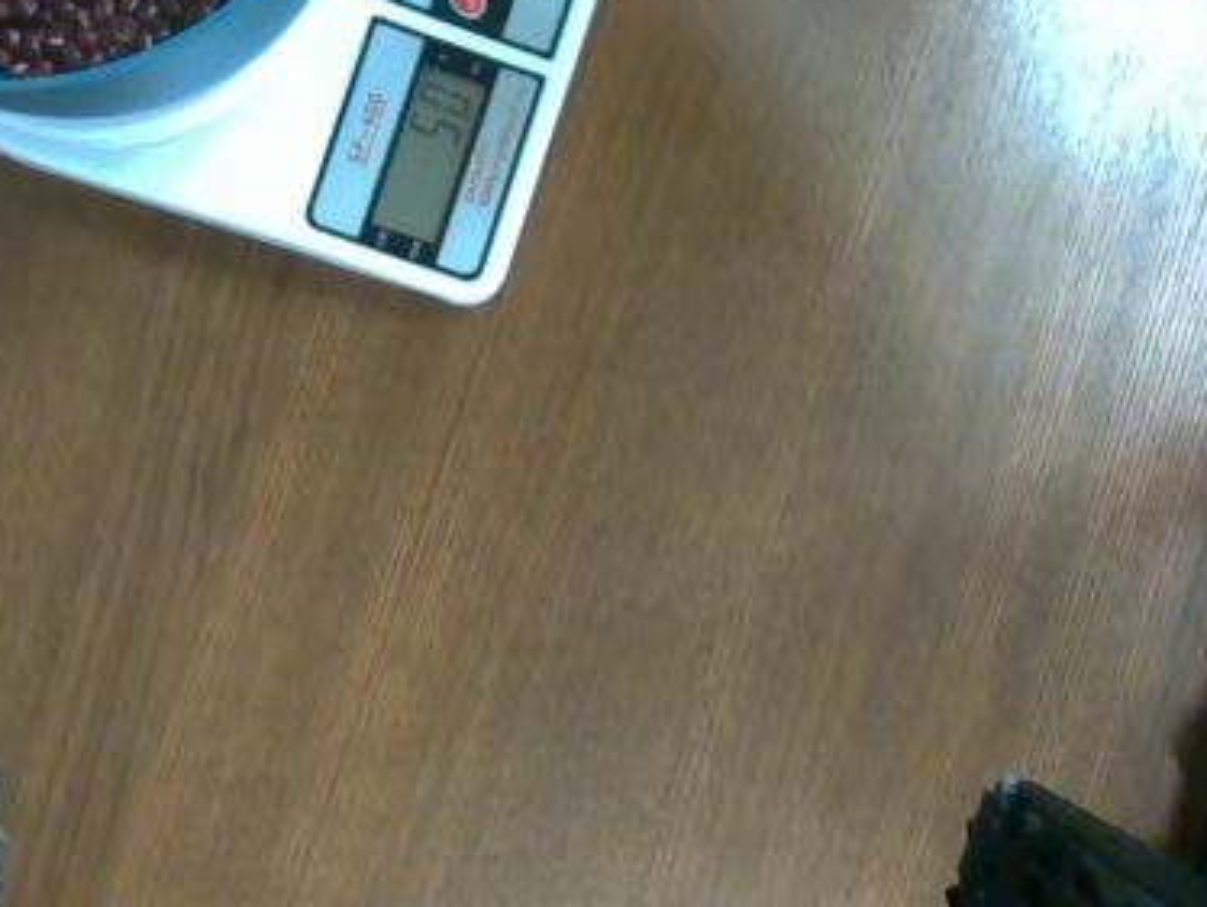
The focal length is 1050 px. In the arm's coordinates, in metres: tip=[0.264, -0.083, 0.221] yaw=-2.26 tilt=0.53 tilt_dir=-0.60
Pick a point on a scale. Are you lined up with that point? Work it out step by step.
Scale: pixel (359, 150)
Going straight down, the gripper lands at: (528, 621)
Error right in the picture: about -0.052 m
Error up in the picture: about 0.142 m
Picture right, in the arm's axes = (cos(yaw), sin(yaw)) = (cos(-2.26), sin(-2.26)) = (-0.636, -0.772)
Picture up, in the arm's axes = (-sin(yaw), cos(yaw)) = (0.772, -0.636)
Move = error right * picture right + error up * picture up = -0.052 * (-0.636, -0.772) + 0.142 * (0.772, -0.636) = (0.143, -0.050) m
Goal = tip + move = (0.264, -0.083) + (0.143, -0.050) = (0.407, -0.133) m
Distance to move = sqrt(0.143^2 + (-0.050)^2) = 0.151 m
Lined up (within 0.02 m)? 0.151 >= 0.02, so no
